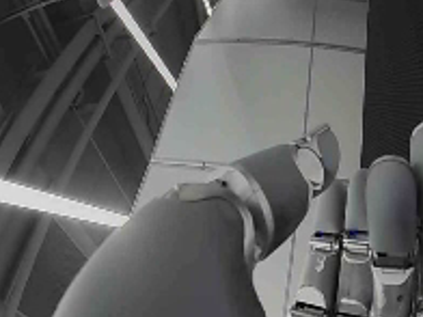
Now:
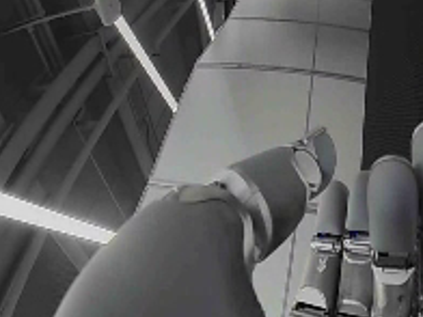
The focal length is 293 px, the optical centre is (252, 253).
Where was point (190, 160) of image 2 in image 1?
[192, 136]
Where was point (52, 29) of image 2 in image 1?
[48, 14]
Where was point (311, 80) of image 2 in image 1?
[311, 52]
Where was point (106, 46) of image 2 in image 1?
[103, 28]
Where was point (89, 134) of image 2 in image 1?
[89, 117]
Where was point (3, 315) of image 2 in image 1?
[10, 303]
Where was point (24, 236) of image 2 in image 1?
[29, 222]
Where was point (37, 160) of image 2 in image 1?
[38, 146]
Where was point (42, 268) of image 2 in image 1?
[47, 253]
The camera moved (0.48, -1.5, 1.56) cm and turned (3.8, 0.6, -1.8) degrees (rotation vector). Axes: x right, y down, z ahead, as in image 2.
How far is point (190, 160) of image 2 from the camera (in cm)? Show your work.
Match in image 1: (192, 136)
Lens distortion: too large to triangulate
Depth ≈ 158.8 cm
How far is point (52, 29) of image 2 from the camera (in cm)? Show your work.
Match in image 1: (48, 14)
Lens distortion: too large to triangulate
Depth ≈ 200.2 cm
